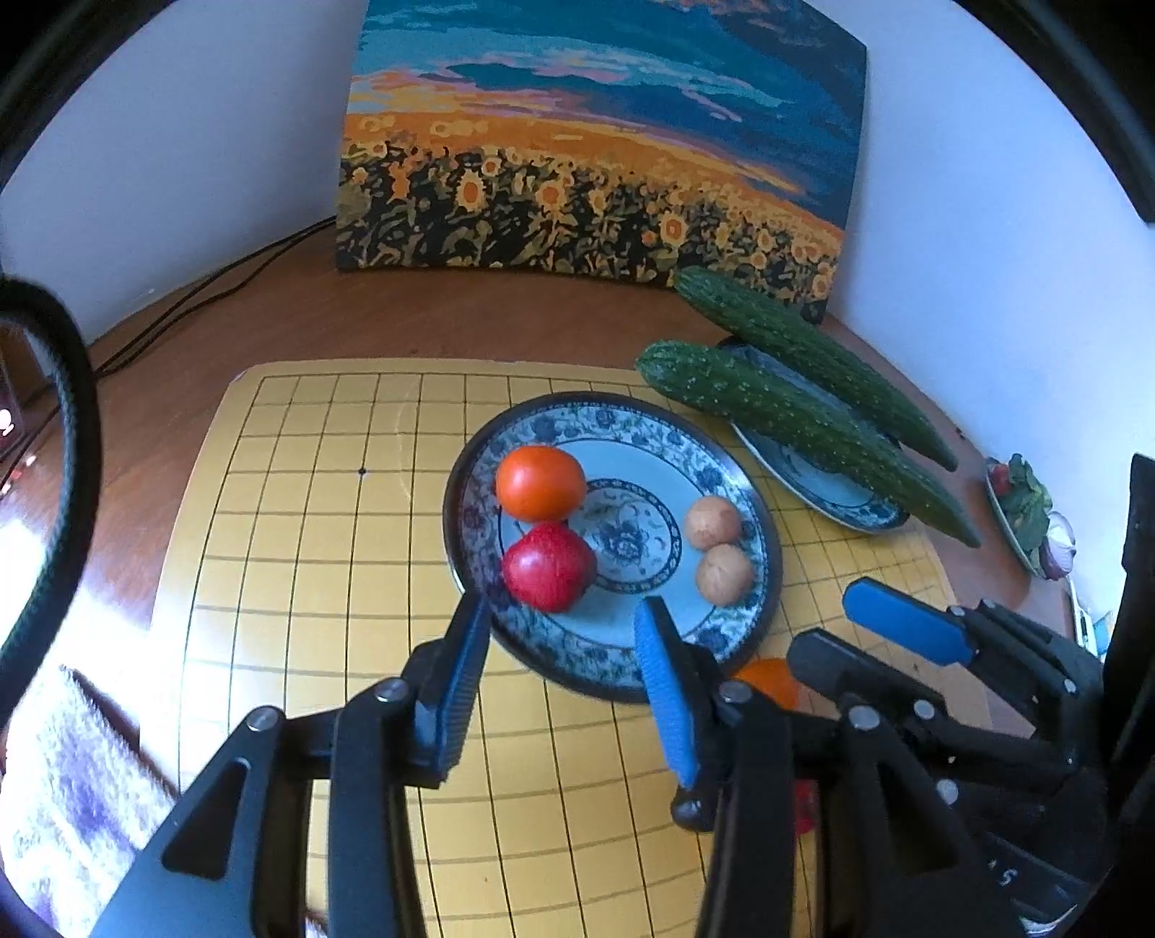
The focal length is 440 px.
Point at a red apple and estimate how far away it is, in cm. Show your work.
Location: (548, 567)
Opposite edges: (516, 600), (581, 539)
Size in pixels = √((581 − 516)² + (600 − 539)²) = 89 px
Actual size ≈ 3.0 cm
Distance from the camera = focal length × actual size / size in pixels = 440 × 3.0 / 89 = 14.8 cm
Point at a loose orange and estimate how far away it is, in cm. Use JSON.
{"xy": [769, 679], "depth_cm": 13.4}
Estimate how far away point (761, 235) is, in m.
0.344
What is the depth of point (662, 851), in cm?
11.7
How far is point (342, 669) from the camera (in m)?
0.134
